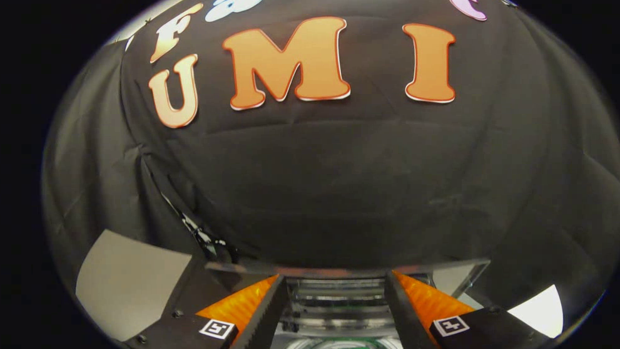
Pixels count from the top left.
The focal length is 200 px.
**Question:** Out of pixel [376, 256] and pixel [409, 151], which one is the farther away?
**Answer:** pixel [376, 256]

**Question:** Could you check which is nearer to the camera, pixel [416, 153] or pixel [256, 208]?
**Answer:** pixel [416, 153]

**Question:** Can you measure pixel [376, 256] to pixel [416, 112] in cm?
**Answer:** 75.5cm

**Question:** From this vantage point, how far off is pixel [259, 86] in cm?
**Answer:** 57.9cm

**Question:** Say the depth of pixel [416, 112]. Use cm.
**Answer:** 52.9cm

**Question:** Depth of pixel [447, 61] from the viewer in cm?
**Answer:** 41.9cm

